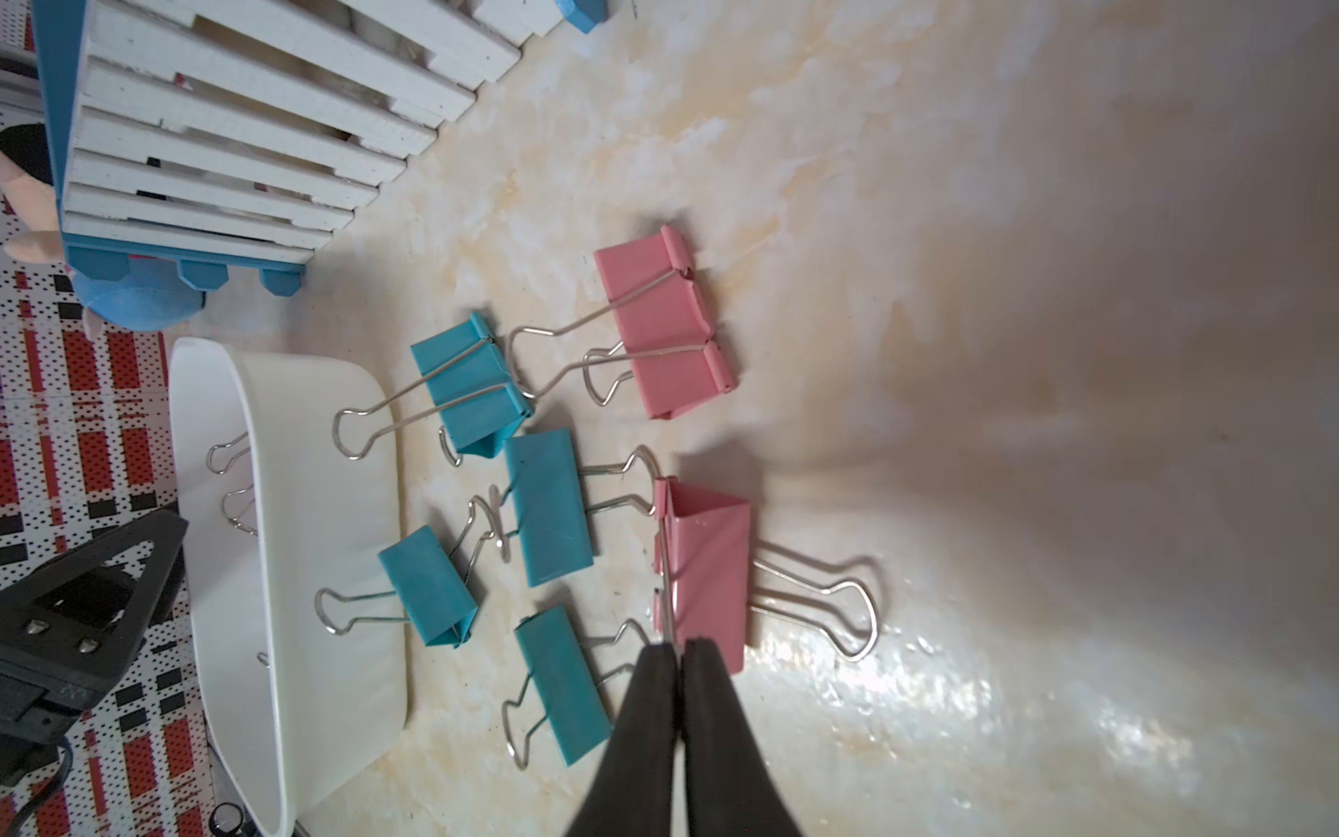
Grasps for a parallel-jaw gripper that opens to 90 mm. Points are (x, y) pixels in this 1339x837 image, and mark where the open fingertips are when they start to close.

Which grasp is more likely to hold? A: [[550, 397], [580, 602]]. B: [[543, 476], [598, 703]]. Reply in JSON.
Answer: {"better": "A", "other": "finger_hits_object"}

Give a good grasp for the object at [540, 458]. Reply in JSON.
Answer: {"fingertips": [[537, 387], [586, 614]]}

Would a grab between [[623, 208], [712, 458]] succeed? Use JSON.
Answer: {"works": true}

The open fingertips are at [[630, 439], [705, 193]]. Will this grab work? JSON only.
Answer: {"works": false, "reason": "slips"}

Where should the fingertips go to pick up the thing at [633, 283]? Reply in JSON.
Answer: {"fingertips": [[633, 216], [706, 441]]}

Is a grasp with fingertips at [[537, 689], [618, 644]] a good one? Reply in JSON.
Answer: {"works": true}

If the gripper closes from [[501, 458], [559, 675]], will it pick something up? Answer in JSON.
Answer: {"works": false, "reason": "finger_hits_object"}

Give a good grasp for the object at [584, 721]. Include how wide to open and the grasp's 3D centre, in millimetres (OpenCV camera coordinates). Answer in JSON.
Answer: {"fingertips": [[540, 559], [607, 794]], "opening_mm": 89, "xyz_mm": [-40, 98, 189]}

